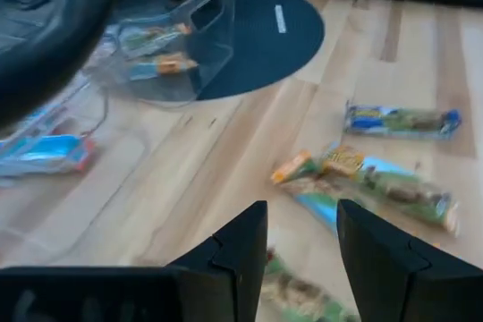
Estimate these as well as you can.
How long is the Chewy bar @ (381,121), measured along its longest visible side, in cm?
Around 11.7 cm long.

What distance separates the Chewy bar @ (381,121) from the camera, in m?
Looks like 0.299 m.

